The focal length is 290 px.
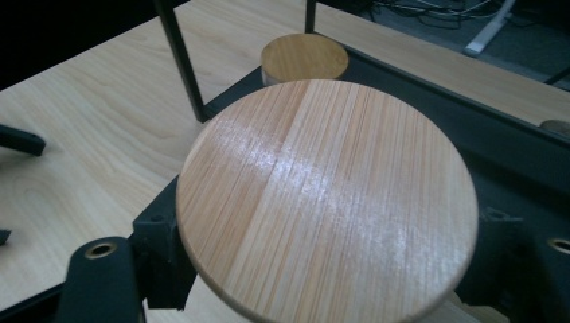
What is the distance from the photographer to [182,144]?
30.7 cm

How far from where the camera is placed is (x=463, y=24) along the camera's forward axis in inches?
69.60

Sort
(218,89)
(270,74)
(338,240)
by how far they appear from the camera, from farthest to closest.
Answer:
(218,89)
(270,74)
(338,240)

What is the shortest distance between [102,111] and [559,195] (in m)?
0.46

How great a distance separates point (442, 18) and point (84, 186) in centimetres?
215.7

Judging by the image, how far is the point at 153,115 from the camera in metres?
0.34

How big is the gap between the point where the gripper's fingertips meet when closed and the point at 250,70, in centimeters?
30.2

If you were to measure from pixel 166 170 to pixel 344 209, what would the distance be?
256 millimetres

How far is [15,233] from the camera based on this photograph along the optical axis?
248mm

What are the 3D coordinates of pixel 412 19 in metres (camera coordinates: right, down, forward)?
(0.795, -0.886, 1.813)

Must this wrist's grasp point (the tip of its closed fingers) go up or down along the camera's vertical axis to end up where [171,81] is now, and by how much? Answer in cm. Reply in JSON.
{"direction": "up", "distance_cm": 10.9}

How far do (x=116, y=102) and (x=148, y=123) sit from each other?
60mm

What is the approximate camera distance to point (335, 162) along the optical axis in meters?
0.07

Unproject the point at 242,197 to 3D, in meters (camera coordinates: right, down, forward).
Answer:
(-0.010, 0.008, 0.069)

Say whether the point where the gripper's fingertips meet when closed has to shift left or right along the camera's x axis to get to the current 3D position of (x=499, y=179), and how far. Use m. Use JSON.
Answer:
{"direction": "right", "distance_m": 0.177}

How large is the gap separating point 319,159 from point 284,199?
0.57 inches

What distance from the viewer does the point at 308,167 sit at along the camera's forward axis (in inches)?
2.88

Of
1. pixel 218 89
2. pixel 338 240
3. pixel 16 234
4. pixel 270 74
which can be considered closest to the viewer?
pixel 338 240

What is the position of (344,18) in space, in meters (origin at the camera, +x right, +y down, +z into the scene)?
(0.095, -0.225, 0.458)

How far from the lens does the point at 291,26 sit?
0.45 meters

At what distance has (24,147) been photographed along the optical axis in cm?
28.6

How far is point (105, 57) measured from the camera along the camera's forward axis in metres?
0.41

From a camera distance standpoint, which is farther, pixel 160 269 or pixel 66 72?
pixel 66 72

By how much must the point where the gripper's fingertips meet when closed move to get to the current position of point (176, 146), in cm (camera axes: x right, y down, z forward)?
(-12.2, -2.3, 19.4)

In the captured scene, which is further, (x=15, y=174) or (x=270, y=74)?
(x=15, y=174)

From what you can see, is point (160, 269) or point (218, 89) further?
point (218, 89)

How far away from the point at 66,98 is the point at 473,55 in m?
1.83
